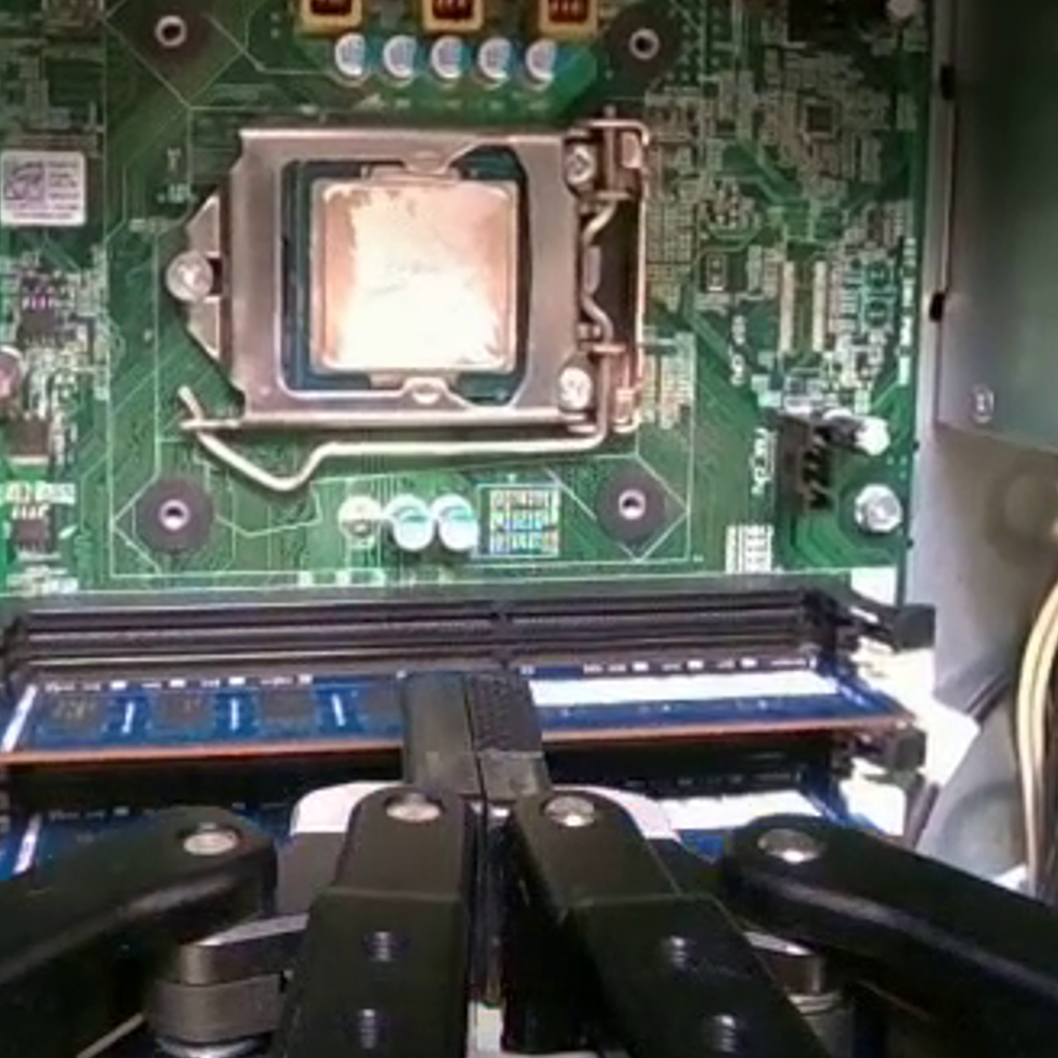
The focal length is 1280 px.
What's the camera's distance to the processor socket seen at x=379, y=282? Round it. 20 cm
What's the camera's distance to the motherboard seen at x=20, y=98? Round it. 19 cm
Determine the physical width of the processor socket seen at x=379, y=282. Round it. 5 cm
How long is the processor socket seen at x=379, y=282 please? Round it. 7 cm
